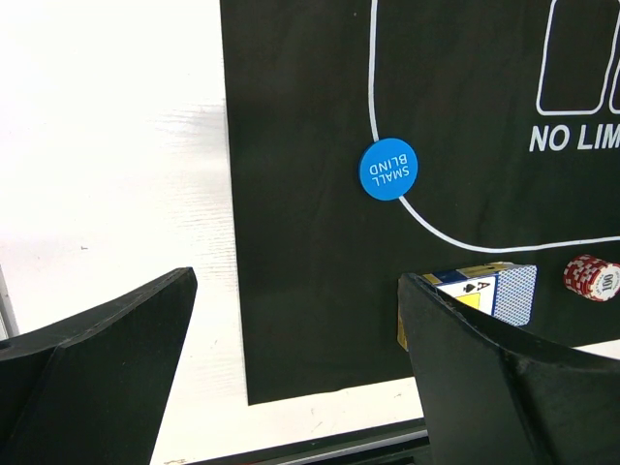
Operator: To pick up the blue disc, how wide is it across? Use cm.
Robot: 4.9 cm
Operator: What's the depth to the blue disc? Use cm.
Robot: 30.6 cm
